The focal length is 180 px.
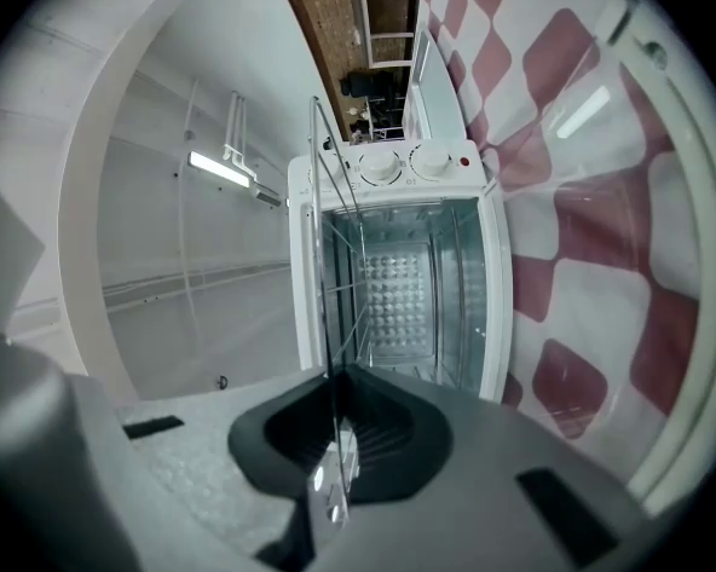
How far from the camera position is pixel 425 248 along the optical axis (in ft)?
1.394

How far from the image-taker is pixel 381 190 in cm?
19.4

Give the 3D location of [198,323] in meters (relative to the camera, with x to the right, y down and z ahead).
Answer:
(-2.258, 0.555, 2.050)

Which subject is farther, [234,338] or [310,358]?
[234,338]

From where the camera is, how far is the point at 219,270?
2398 millimetres

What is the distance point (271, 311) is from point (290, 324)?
1.043m

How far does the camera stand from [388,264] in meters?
0.438

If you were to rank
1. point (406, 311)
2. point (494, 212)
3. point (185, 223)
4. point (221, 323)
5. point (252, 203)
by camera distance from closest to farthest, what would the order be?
point (494, 212) → point (406, 311) → point (185, 223) → point (221, 323) → point (252, 203)

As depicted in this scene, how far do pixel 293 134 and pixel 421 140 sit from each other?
4292 mm

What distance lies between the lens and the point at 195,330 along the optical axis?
197.2cm

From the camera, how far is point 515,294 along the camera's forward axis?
0.177m

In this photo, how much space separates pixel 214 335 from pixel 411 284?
3.106 meters

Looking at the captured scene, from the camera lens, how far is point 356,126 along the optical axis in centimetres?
288.9

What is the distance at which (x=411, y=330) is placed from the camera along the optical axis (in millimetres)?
438

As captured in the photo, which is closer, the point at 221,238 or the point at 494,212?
the point at 494,212

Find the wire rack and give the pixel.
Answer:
[321, 248]

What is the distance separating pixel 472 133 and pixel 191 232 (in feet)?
10.054

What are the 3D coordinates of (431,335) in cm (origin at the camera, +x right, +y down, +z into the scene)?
(18.3, 12.4, 43.2)
